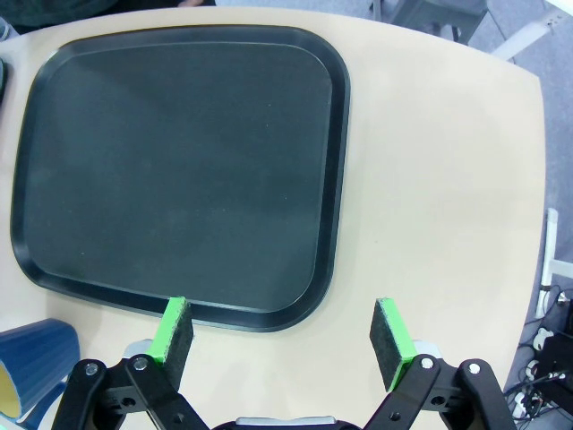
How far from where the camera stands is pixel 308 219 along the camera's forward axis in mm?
274

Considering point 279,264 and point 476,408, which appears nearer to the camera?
point 476,408

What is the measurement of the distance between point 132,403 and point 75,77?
13.11 inches

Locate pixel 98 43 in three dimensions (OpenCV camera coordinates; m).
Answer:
(-0.204, -0.192, 0.270)

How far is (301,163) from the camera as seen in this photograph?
273 mm

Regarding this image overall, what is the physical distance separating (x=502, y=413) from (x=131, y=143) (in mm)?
325

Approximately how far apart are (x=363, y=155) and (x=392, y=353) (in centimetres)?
19.6

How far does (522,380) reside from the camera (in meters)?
1.100

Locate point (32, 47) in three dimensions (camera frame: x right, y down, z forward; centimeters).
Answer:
(-32.9, -22.4, 27.9)

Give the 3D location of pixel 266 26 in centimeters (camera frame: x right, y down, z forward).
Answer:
(-1.9, -18.2, 26.5)

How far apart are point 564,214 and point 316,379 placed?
148.8cm

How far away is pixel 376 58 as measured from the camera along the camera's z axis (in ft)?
0.898

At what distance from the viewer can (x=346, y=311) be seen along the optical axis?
0.924ft

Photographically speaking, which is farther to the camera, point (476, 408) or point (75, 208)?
point (75, 208)

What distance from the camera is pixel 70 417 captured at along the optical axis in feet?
0.240

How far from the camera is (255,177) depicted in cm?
27.5

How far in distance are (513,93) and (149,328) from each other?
1.477 ft

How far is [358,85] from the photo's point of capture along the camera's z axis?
0.275m

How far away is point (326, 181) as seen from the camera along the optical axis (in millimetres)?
272

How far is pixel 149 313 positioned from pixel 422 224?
10.29 inches
